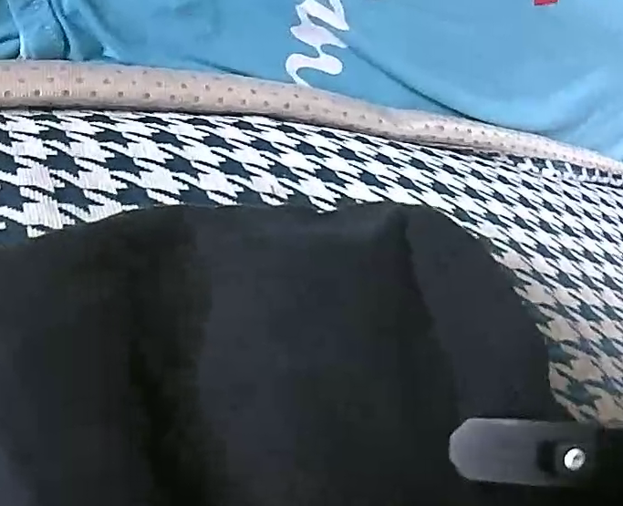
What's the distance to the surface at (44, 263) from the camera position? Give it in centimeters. 15.5 cm
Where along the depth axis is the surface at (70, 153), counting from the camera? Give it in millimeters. 263 mm
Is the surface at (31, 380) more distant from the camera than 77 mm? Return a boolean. True
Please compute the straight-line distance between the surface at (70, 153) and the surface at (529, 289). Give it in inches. 8.6 in
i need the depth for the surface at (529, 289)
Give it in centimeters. 32.6 cm
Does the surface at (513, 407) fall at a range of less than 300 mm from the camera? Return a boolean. True
